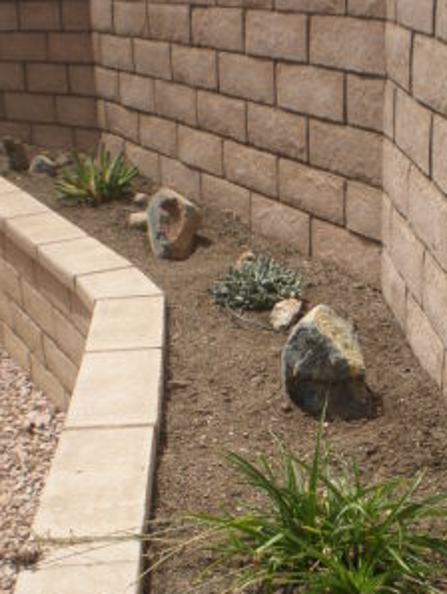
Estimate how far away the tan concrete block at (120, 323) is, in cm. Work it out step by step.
Edge pixels: (89, 325), (165, 322)
True size ≈ 33.6 cm
Size in the image = √((165 - 89)² + (325 - 322)²) = 76 px
Focal length ≈ 1040 px
Depth = focal length · true size / size in the image = 1040 · 33.6 / 76 = 459.8 cm
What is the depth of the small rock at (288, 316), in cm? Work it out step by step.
Edge pixels: (285, 298), (285, 330)
True size ≈ 14.5 cm
Size in the image = 330 - 298 = 32 px
Depth = focal length · true size / size in the image = 1040 · 14.5 / 32 = 471.2 cm
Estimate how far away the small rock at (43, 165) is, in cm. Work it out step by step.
Edge pixels: (29, 167), (58, 167)
True size ≈ 20.8 cm
Size in the image = 58 - 29 = 29 px
Depth = focal length · true size / size in the image = 1040 · 20.8 / 29 = 745.9 cm
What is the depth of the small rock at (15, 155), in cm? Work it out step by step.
Edge pixels: (9, 137), (21, 173)
True size ≈ 27.4 cm
Size in the image = √((21 - 9)² + (173 - 137)²) = 38 px
Depth = focal length · true size / size in the image = 1040 · 27.4 / 38 = 749.9 cm
